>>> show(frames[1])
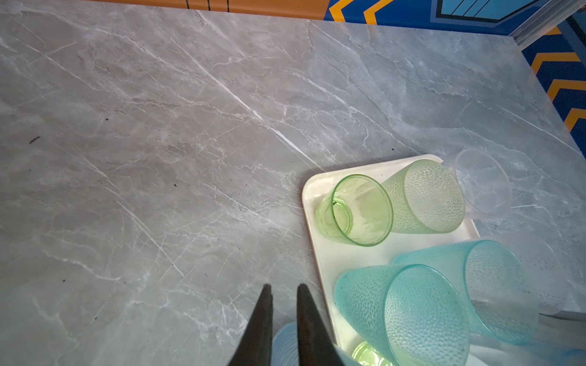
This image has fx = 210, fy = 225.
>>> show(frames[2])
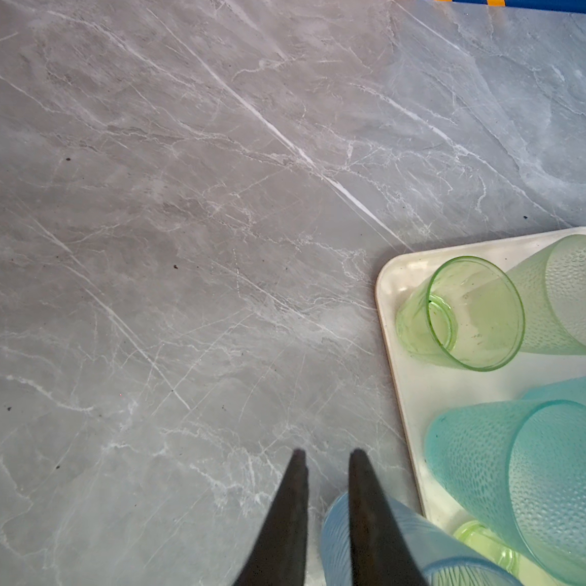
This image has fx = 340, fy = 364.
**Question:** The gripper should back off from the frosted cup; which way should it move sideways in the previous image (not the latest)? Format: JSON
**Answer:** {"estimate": "left"}

